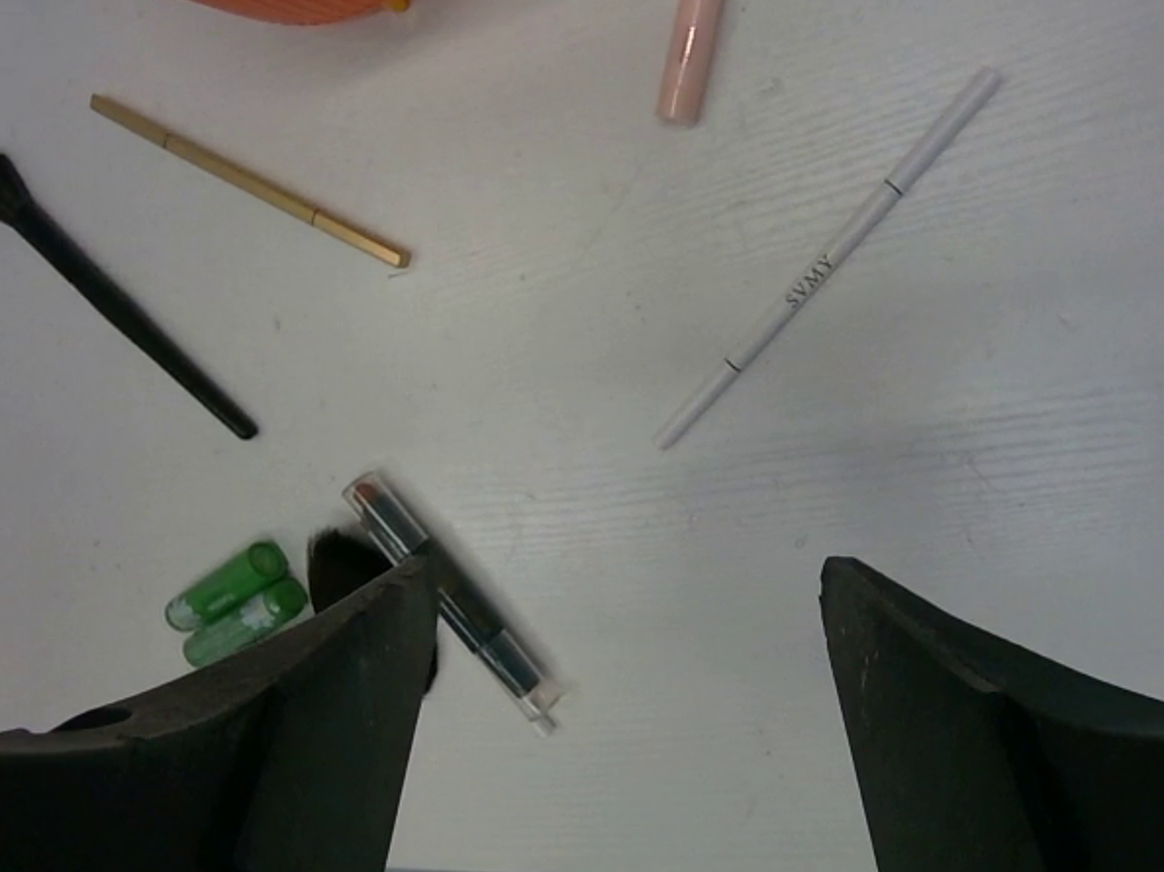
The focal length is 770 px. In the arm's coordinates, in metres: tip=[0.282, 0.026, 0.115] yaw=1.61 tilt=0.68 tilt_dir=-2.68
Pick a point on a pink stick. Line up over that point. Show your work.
Pink stick: at (694, 51)
Where the gripper would land: (744, 444)
Offset right in the image ≈ -0.015 m
Offset up in the image ≈ 0.125 m
Image right, in the arm's axes = (cos(yaw), sin(yaw)) = (cos(1.61), sin(1.61)) = (-0.039, 0.999)
Image up, in the arm's axes = (-sin(yaw), cos(yaw)) = (-0.999, -0.039)
Move = offset right * image right + offset up * image up = -0.015 * (-0.039, 0.999) + 0.125 * (-0.999, -0.039) = (-0.124, -0.020) m
Target = tip + move = (0.282, 0.026) + (-0.124, -0.020) = (0.158, 0.006) m
Length of the move = sqrt((-0.124)^2 + (-0.020)^2) = 0.126 m
Lined up already (within 0.02 m)? 0.126 >= 0.02, so no
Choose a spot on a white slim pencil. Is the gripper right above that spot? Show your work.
White slim pencil: at (831, 259)
Where the gripper would land: (744, 444)
Offset right in the image ≈ 0.027 m
Offset up in the image ≈ 0.062 m
Image right, in the arm's axes = (cos(yaw), sin(yaw)) = (cos(1.61), sin(1.61)) = (-0.039, 0.999)
Image up, in the arm's axes = (-sin(yaw), cos(yaw)) = (-0.999, -0.039)
Move = offset right * image right + offset up * image up = 0.027 * (-0.039, 0.999) + 0.062 * (-0.999, -0.039) = (-0.063, 0.025) m
Target = tip + move = (0.282, 0.026) + (-0.063, 0.025) = (0.219, 0.051) m
Length of the move = sqrt((-0.063)^2 + 0.025^2) = 0.068 m
Lined up (within 0.02 m)? 0.068 >= 0.02, so no
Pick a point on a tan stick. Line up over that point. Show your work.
Tan stick: at (249, 181)
Where the gripper would land: (744, 444)
Offset right in the image ≈ -0.191 m
Offset up in the image ≈ 0.096 m
Image right, in the arm's axes = (cos(yaw), sin(yaw)) = (cos(1.61), sin(1.61)) = (-0.039, 0.999)
Image up, in the arm's axes = (-sin(yaw), cos(yaw)) = (-0.999, -0.039)
Move = offset right * image right + offset up * image up = -0.191 * (-0.039, 0.999) + 0.096 * (-0.999, -0.039) = (-0.088, -0.195) m
Target = tip + move = (0.282, 0.026) + (-0.088, -0.195) = (0.194, -0.169) m
Length of the move = sqrt((-0.088)^2 + (-0.195)^2) = 0.214 m
Lined up already (within 0.02 m)? 0.214 >= 0.02, so no
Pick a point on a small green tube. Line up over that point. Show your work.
Small green tube: at (236, 594)
Where the gripper would land: (744, 444)
Offset right in the image ≈ -0.220 m
Offset up in the image ≈ -0.076 m
Image right, in the arm's axes = (cos(yaw), sin(yaw)) = (cos(1.61), sin(1.61)) = (-0.039, 0.999)
Image up, in the arm's axes = (-sin(yaw), cos(yaw)) = (-0.999, -0.039)
Move = offset right * image right + offset up * image up = -0.220 * (-0.039, 0.999) + (-0.076) * (-0.999, -0.039) = (0.085, -0.217) m
Target = tip + move = (0.282, 0.026) + (0.085, -0.217) = (0.367, -0.191) m
Length of the move = sqrt(0.085^2 + (-0.217)^2) = 0.233 m
Lined up already (within 0.02 m)? 0.233 >= 0.02, so no
